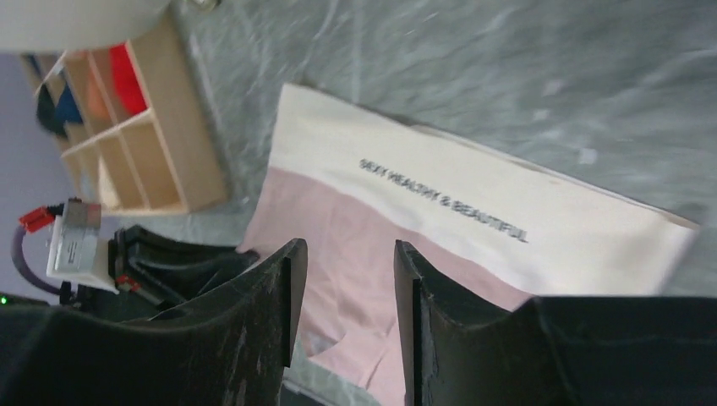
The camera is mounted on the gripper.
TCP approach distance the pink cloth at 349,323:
2.3 inches
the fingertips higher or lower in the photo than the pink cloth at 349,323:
higher
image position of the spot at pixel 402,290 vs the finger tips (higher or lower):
lower
